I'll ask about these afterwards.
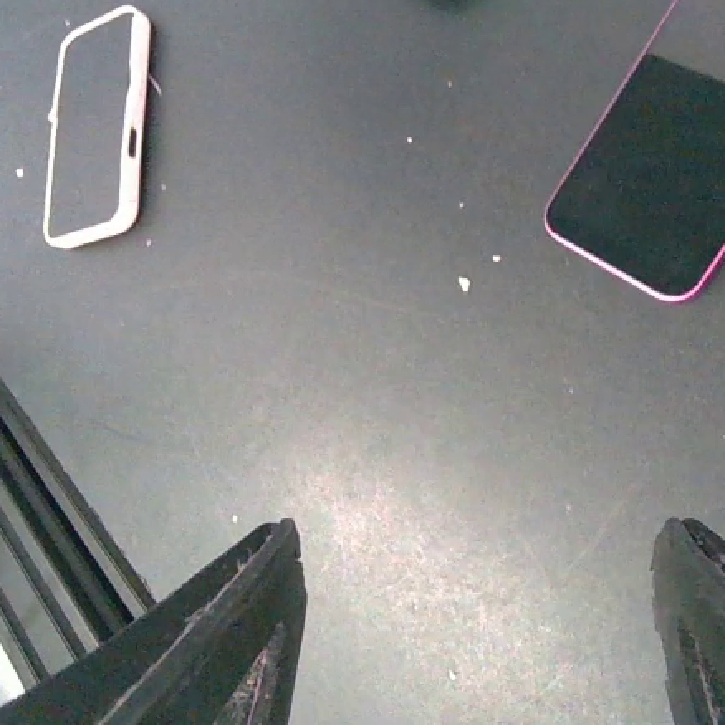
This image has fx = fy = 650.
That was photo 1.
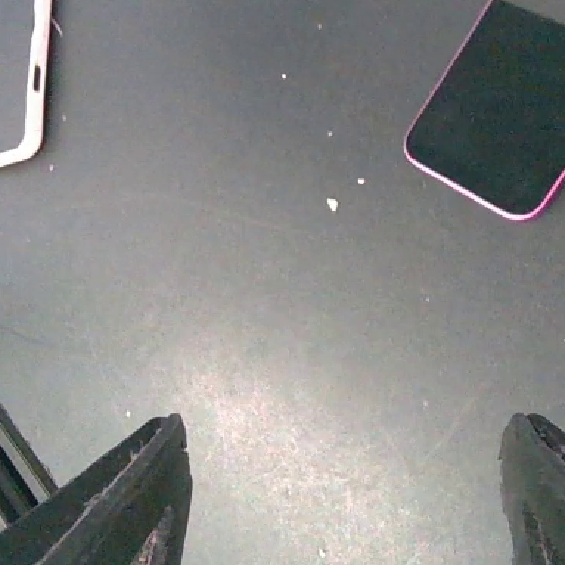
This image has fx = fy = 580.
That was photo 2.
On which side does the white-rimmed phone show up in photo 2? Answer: left
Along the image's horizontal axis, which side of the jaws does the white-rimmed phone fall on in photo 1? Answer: left
